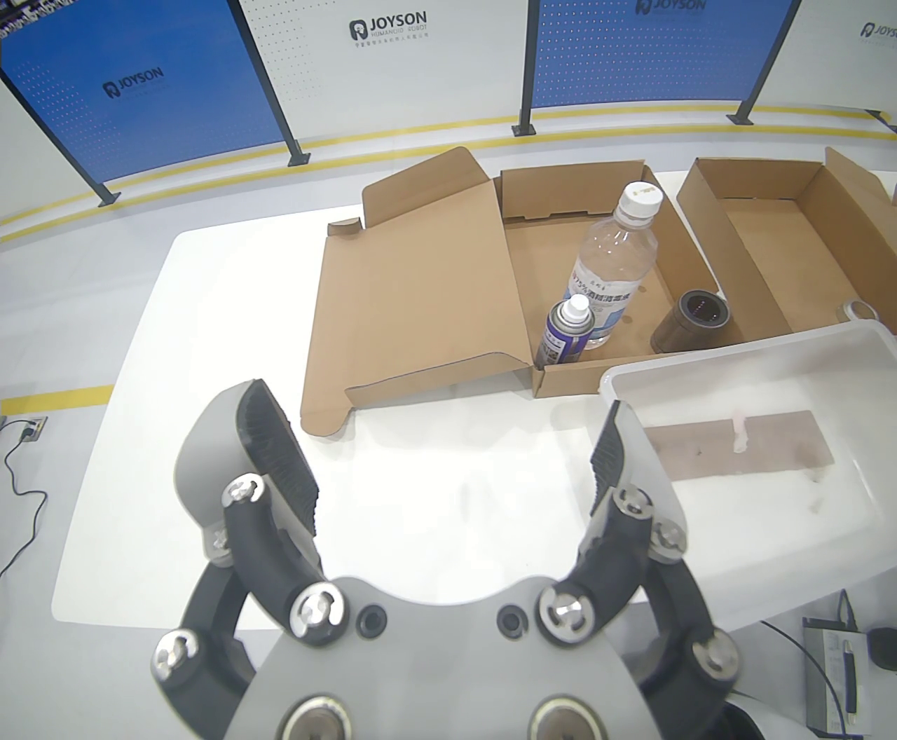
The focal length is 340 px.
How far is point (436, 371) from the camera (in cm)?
31.8
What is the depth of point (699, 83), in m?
1.884
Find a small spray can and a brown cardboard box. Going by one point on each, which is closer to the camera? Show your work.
Small spray can: pixel (571, 319), depth ≈ 30.3 cm
Brown cardboard box: pixel (795, 240), depth ≈ 45.5 cm
Depths: 30.3 < 45.5
Closer to the camera: small spray can
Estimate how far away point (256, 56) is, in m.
1.702
